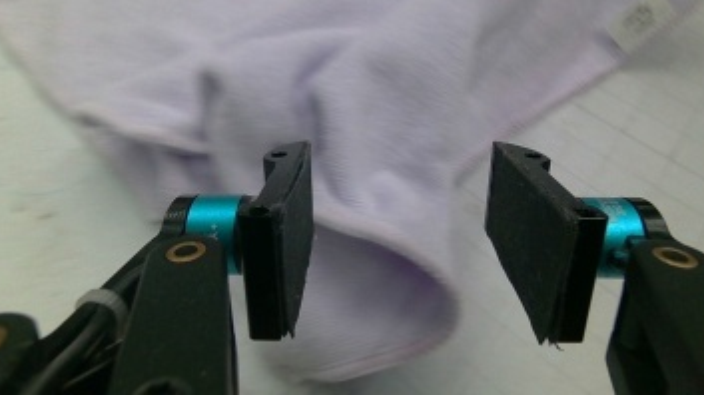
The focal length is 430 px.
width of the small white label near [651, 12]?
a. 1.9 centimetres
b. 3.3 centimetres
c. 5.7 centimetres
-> a. 1.9 centimetres
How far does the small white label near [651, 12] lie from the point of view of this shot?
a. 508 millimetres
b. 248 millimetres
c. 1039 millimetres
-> b. 248 millimetres
